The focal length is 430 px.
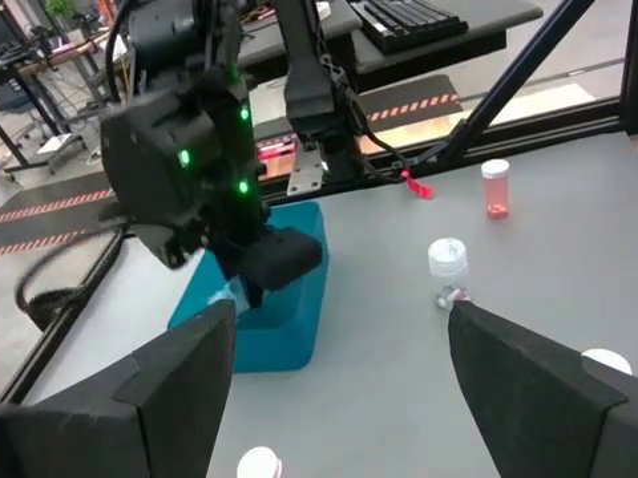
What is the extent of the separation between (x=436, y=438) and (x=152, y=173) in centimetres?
26.3

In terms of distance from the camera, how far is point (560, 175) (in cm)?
48.5

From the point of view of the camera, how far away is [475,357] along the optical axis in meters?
0.09

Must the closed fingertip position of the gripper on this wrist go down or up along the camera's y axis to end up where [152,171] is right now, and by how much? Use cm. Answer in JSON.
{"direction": "up", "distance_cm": 6.2}

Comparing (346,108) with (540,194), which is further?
(346,108)

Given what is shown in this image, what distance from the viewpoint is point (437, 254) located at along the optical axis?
1.206ft

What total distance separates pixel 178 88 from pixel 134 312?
1.073ft

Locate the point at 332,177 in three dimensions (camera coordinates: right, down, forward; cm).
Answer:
(1.8, -8.3, 58.2)

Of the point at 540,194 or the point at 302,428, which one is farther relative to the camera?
the point at 540,194

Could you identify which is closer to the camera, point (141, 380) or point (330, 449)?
point (141, 380)

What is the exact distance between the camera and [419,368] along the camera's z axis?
1.145 feet

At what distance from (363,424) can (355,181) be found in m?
0.34

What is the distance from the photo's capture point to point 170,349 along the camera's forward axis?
2.97 inches

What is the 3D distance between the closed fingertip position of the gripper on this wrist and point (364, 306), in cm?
31.4

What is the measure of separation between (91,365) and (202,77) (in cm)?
35.0

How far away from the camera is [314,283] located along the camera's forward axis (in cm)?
41.3

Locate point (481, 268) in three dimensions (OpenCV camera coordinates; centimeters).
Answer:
(15.4, 2.8, 41.4)

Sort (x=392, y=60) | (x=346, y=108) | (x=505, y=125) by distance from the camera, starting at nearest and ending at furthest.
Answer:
(x=346, y=108)
(x=505, y=125)
(x=392, y=60)

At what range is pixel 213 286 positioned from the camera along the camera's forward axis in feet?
1.48

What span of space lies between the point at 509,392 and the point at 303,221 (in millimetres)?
406

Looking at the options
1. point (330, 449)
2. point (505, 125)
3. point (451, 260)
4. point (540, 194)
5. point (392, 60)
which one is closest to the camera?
point (330, 449)

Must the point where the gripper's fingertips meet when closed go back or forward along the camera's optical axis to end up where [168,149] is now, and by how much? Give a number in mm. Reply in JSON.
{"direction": "forward", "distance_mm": 147}

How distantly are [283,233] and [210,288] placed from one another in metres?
0.13

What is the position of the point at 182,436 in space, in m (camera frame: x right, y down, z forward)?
(-0.023, 0.034, 0.072)

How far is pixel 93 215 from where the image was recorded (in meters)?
2.85

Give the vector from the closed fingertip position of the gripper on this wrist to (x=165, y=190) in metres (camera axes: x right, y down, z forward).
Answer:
(-0.104, -0.051, 0.160)

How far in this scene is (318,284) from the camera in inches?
16.91
